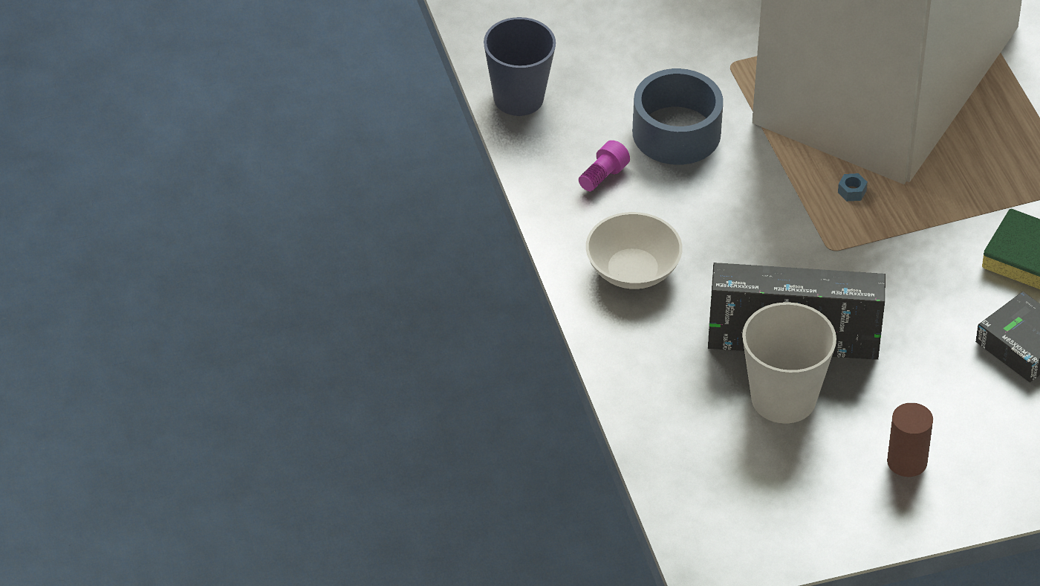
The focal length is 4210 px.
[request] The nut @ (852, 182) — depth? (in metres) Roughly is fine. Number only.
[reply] 4.3
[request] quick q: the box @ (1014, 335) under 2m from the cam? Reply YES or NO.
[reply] NO.
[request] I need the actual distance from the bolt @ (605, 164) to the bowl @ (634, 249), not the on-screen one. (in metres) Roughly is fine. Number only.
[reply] 0.1
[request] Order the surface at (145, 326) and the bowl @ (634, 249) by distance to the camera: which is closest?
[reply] bowl @ (634, 249)
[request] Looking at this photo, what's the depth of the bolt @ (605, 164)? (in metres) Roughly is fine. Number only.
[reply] 4.3
